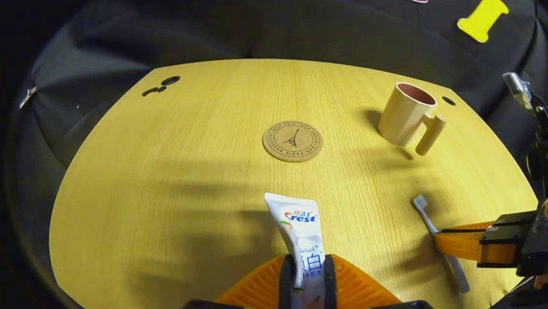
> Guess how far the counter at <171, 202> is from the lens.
23.5cm
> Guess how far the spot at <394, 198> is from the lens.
24.1cm
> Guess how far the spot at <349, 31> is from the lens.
43.0cm
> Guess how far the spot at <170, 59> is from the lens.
49.9cm
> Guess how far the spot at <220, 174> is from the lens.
26.8cm
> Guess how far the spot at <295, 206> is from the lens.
14.0cm
